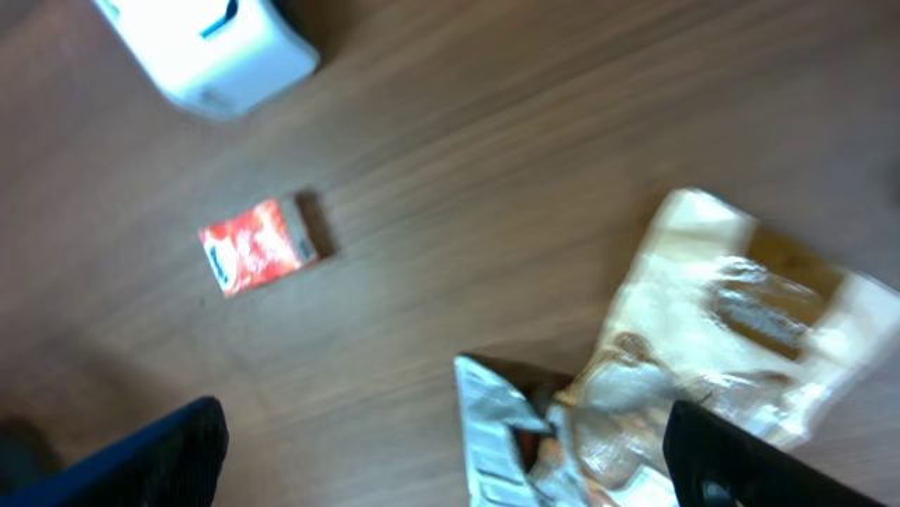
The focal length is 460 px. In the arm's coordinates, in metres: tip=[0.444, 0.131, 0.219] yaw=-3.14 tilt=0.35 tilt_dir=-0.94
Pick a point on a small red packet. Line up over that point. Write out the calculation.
Small red packet: pixel (248, 244)
Going straight down, the gripper lands at: (514, 256)
Error right in the image ≈ -0.181 m
Error up in the image ≈ 0.006 m
Image right, in the arm's axes = (cos(yaw), sin(yaw)) = (cos(-3.14), sin(-3.14)) = (-1.000, -0.002)
Image up, in the arm's axes = (-sin(yaw), cos(yaw)) = (0.002, -1.000)
Move = error right × image right + error up × image up = -0.181 × (-1.000, -0.002) + 0.006 × (0.002, -1.000) = (0.181, -0.006) m
Goal = tip + move = (0.444, 0.131) + (0.181, -0.006) = (0.625, 0.125) m
Distance to move = √(0.181² + (-0.006)²) = 0.181 m
Lined up before the move (within 0.02 m)? 0.181 ≥ 0.02, so no
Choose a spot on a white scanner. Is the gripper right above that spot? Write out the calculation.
White scanner: pixel (222, 54)
Going straight down, the gripper lands at: (514, 256)
Error right in the image ≈ -0.168 m
Error up in the image ≈ 0.122 m
Image right, in the arm's axes = (cos(yaw), sin(yaw)) = (cos(-3.14), sin(-3.14)) = (-1.000, -0.002)
Image up, in the arm's axes = (-sin(yaw), cos(yaw)) = (0.002, -1.000)
Move = error right × image right + error up × image up = -0.168 × (-1.000, -0.002) + 0.122 × (0.002, -1.000) = (0.168, -0.122) m
Goal = tip + move = (0.444, 0.131) + (0.168, -0.122) = (0.612, 0.009) m
Distance to move = √(0.168² + (-0.122)²) = 0.208 m
Lined up (within 0.02 m)? 0.208 ≥ 0.02, so no
